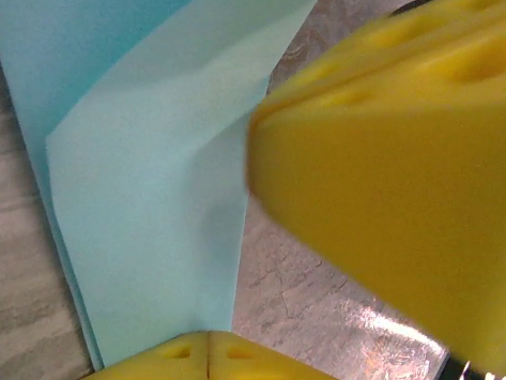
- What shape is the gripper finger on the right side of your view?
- It is a wedge that tapers to a narrow, blunt tip.
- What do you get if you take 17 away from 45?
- 28
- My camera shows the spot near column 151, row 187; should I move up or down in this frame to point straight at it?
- Up.
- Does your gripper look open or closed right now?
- It looks open, as the two fingers are apart.
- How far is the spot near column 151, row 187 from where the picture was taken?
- 76 mm.
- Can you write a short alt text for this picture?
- Two yellow gripper fingers beside a folded, pale blue sheet-like item on a grey, marbled surface.
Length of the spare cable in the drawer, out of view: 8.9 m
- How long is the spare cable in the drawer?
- The spare cable in the drawer is 8.9 m long.
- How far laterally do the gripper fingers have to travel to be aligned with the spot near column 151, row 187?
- Left by 10 mm.
